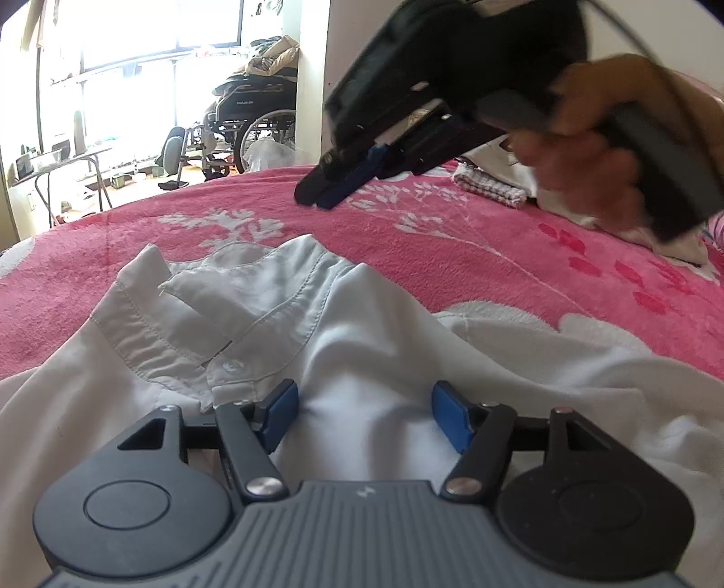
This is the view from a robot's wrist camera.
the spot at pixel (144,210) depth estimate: 315 millimetres
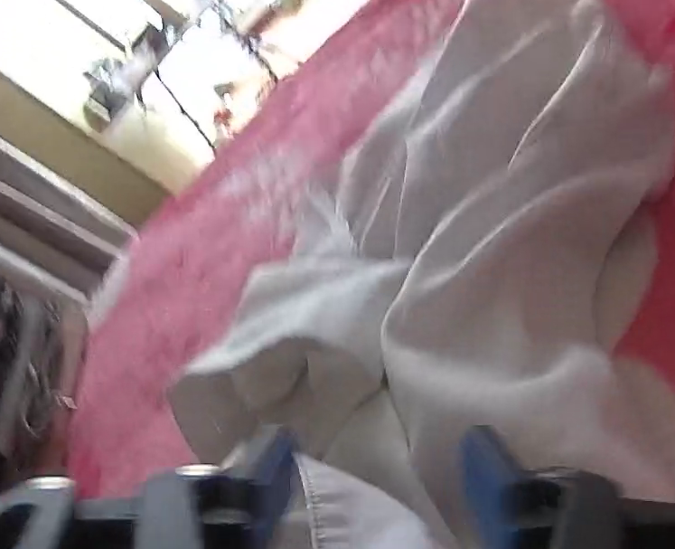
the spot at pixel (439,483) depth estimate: 163 millimetres
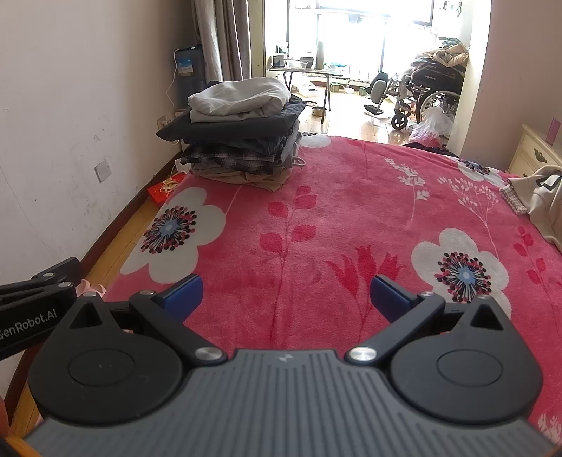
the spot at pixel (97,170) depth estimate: 989 millimetres
